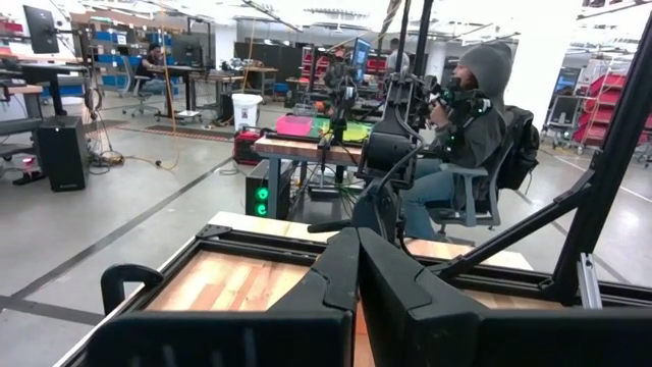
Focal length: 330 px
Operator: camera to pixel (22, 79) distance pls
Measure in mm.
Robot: The depth is 3291 mm.
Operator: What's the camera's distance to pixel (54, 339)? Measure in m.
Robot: I'd estimate 1.489 m.
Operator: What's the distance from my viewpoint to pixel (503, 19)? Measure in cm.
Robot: Pixel (503, 19) sits about 450.1 cm away.
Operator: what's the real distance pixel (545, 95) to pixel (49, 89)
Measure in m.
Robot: 6.052 m or so.
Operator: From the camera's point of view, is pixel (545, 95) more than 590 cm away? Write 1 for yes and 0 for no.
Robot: 0
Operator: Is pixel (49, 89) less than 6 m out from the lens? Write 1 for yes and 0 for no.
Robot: 1
